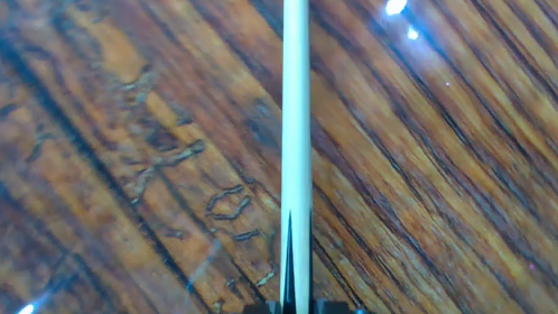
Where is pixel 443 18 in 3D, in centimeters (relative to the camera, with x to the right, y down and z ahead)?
(9.6, -8.1, 29.5)

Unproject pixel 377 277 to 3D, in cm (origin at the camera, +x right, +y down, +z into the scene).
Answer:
(5.8, 7.1, 29.3)

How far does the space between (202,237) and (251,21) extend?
128 millimetres

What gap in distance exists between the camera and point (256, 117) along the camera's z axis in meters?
0.295

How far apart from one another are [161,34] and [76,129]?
2.87 inches

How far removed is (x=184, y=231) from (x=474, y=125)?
18.1 centimetres

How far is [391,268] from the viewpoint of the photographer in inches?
11.54

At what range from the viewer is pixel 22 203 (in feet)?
0.971

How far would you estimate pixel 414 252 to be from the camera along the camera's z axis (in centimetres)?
29.3

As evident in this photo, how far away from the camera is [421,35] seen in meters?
0.295

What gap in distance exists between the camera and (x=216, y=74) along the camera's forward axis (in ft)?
0.971

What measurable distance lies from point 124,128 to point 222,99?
5.8cm

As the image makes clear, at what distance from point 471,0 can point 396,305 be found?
0.184m

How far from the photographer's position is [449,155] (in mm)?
293

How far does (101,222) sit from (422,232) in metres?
0.186

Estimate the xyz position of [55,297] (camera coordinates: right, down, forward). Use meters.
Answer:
(-0.127, 0.080, 0.295)

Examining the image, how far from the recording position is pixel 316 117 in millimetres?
295

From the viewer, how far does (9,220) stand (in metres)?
0.296
